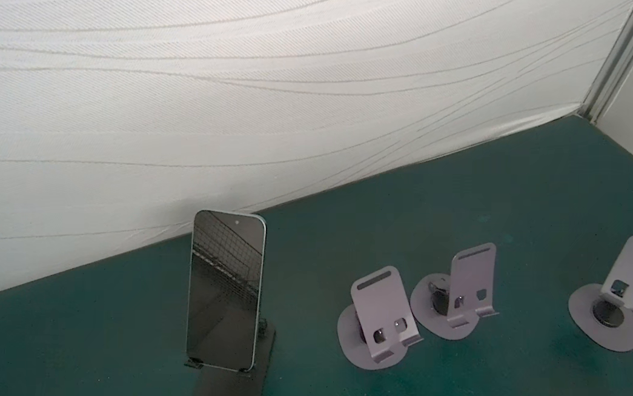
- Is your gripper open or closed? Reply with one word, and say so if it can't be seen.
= Unseen
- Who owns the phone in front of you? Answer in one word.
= Unknown
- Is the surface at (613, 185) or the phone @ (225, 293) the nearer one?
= phone @ (225, 293)
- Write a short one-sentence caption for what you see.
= A phone rests on a dark stand beside three empty pale stands on a dark green surface.
